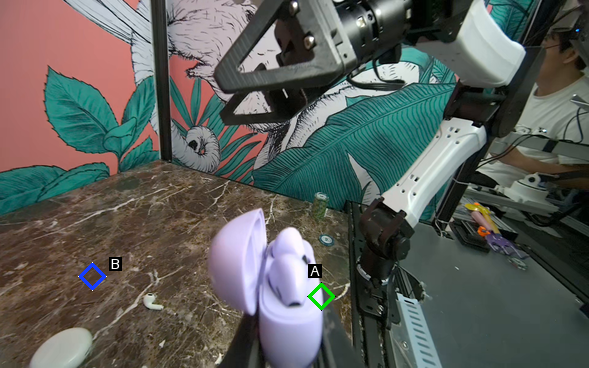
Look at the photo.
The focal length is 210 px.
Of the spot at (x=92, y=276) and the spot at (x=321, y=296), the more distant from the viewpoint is the spot at (x=92, y=276).
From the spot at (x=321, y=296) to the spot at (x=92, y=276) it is 0.445m.
